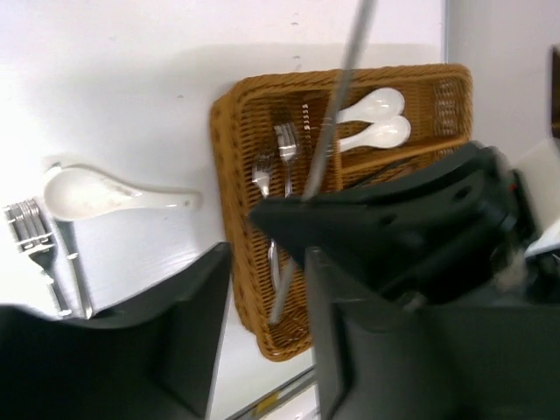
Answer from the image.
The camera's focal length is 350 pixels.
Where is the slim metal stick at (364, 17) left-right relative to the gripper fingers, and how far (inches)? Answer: right by 4.3 inches
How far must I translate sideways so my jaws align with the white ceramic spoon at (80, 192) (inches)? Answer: left by 6.1 inches
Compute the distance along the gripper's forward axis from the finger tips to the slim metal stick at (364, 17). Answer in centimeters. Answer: 37.8 centimeters
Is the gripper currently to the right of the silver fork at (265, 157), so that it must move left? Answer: yes
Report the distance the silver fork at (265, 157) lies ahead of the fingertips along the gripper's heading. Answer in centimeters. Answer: 19.6 centimeters
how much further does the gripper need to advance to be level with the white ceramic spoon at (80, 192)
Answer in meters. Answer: 0.103 meters
